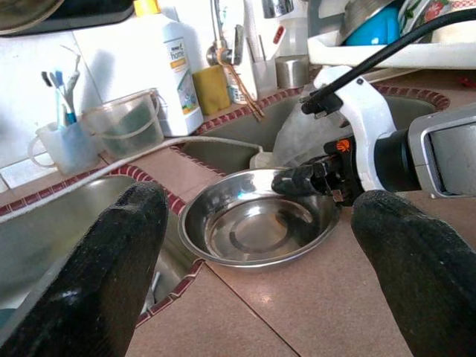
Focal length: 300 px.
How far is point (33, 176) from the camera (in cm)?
51.0
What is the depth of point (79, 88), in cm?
51.9
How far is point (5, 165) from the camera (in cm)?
48.5
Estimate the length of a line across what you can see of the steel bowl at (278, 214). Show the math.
Actual size ≈ 14.2 cm
Edge pixels: (180, 234), (334, 204)
Apparent size = √((334 - 180)² + (234 - 204)²) = 157 px
